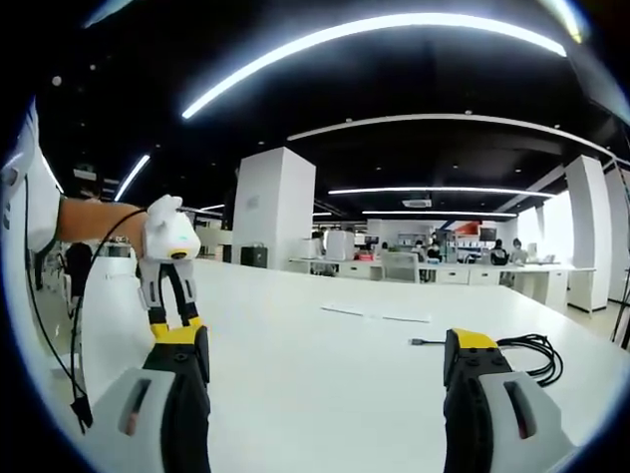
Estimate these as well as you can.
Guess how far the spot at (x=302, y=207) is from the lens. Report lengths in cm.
Around 375.1 cm.
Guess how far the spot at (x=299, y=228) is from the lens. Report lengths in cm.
Around 366.7 cm.
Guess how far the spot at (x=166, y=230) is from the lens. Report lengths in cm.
Around 20.4 cm.
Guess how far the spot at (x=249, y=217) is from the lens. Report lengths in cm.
Around 348.8 cm.
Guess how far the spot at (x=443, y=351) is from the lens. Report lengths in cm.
Around 26.4 cm.
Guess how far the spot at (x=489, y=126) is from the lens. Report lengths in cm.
Around 195.1 cm.
